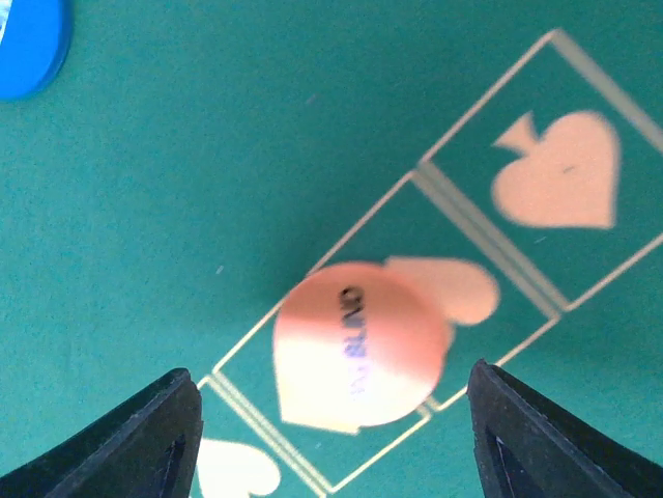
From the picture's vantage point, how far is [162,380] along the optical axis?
8.5cm

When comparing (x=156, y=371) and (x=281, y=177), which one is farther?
(x=156, y=371)

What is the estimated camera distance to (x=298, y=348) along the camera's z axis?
0.122m

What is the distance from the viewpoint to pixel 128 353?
0.135 metres

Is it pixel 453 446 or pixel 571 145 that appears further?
pixel 453 446

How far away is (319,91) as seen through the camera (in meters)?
0.107

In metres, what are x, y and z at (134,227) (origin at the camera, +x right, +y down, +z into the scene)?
(-0.062, -0.007, 0.126)

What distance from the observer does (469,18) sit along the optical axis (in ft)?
0.319

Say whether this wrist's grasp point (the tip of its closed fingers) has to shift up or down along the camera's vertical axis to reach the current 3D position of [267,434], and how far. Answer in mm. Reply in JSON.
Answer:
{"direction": "down", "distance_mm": 26}

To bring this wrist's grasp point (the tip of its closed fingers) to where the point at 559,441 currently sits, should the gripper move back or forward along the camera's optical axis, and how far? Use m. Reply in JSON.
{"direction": "back", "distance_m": 0.034}

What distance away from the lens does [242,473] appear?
13.5 cm

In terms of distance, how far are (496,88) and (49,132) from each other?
0.433 feet

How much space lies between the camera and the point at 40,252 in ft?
0.442

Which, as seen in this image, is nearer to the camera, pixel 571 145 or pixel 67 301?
pixel 571 145

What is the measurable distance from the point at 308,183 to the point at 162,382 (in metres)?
0.061

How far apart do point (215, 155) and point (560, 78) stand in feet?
0.300

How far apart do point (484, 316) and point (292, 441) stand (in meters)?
0.071

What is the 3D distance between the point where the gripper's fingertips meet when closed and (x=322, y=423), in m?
0.036

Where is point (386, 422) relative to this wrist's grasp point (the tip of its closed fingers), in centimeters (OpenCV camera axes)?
(1.6, 1.9, 2.5)

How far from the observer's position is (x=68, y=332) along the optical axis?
13.8cm

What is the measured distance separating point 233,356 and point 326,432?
37 mm

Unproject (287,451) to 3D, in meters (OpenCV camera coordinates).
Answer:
(-0.015, 0.065, 0.130)

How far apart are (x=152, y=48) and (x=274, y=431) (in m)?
0.121

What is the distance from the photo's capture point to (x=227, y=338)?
0.126 metres

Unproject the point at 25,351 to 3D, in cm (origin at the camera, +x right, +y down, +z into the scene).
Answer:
(-11.1, 3.6, 14.4)
